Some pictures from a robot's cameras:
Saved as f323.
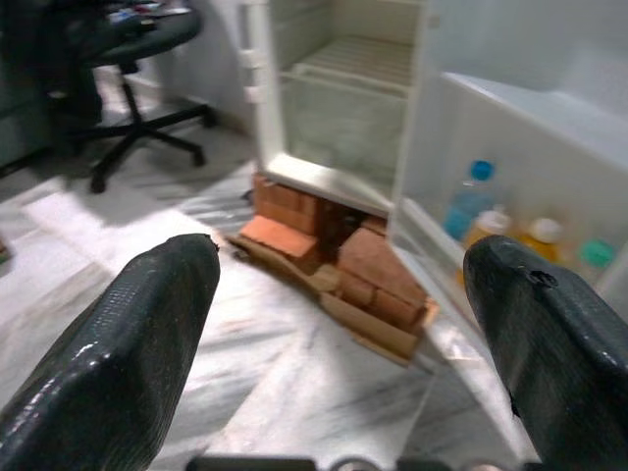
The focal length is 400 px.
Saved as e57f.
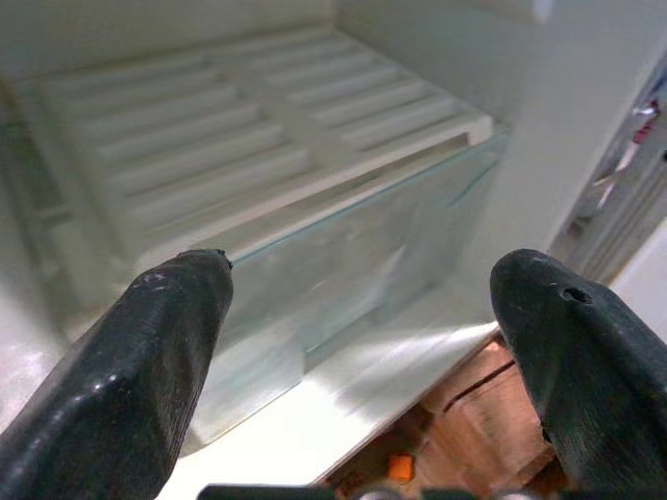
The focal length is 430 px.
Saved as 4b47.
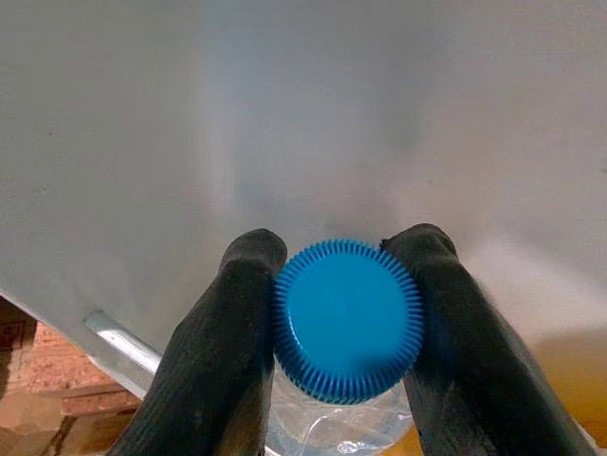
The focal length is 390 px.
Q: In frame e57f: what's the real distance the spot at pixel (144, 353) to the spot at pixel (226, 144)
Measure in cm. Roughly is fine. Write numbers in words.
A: twenty-five centimetres
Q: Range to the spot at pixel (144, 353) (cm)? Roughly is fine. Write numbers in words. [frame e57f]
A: six centimetres
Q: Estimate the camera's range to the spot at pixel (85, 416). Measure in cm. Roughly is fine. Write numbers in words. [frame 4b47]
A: forty centimetres
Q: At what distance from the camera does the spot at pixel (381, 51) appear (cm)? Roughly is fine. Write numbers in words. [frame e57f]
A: forty-seven centimetres
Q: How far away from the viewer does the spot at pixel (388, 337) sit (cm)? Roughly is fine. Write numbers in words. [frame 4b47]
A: seven centimetres
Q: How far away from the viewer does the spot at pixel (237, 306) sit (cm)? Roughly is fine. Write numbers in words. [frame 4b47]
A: seven centimetres
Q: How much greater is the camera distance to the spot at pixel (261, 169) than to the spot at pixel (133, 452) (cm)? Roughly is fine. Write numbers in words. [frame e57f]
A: twenty-one centimetres
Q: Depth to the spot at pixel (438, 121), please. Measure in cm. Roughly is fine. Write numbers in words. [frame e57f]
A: thirty-four centimetres
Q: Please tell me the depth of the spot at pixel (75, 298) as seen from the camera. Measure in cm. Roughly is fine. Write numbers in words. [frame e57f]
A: twenty-two centimetres
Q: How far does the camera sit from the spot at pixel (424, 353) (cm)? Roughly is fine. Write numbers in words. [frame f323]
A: ninety-five centimetres
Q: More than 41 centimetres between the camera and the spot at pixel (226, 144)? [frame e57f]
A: no
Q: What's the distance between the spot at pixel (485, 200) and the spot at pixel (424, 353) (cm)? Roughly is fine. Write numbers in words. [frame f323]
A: fifty centimetres
